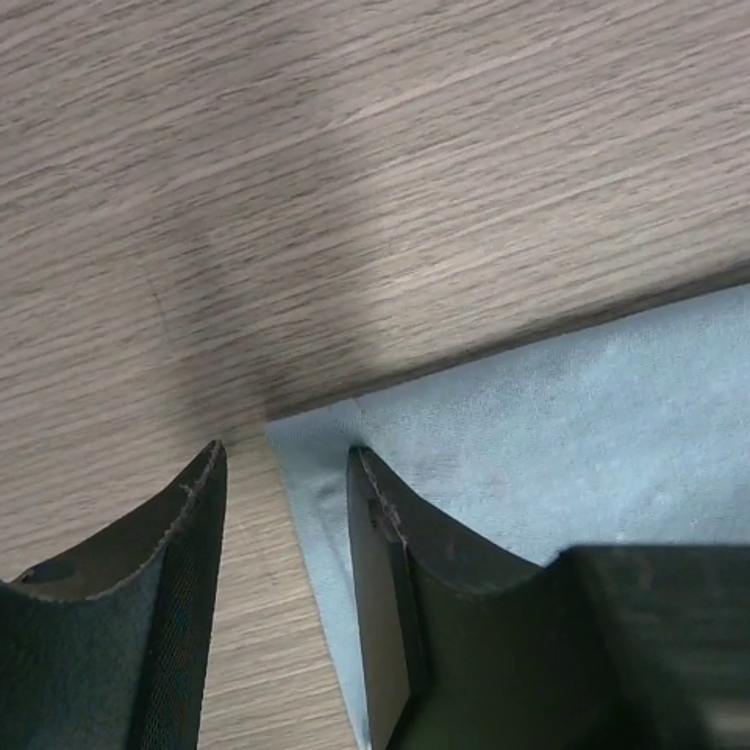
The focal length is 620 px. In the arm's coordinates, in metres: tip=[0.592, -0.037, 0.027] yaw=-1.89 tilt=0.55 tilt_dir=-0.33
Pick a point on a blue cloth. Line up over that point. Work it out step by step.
Blue cloth: pixel (649, 425)
Spot straight below the gripper: (290, 446)
Error right in the image ≈ 0.089 m
Error up in the image ≈ 0.006 m
Image right, in the arm's axes = (cos(yaw), sin(yaw)) = (cos(-1.89), sin(-1.89)) = (-0.314, -0.949)
Image up, in the arm's axes = (-sin(yaw), cos(yaw)) = (0.949, -0.314)
Move = error right · image right + error up · image up = 0.089 · (-0.314, -0.949) + 0.006 · (0.949, -0.314) = (-0.022, -0.086) m
New position = tip + move = (0.592, -0.037) + (-0.022, -0.086) = (0.570, -0.123) m
Distance to move = √((-0.022)² + (-0.086)²) = 0.089 m
Lined up to begin with (within 0.02 m)? 0.089 ≥ 0.02, so no
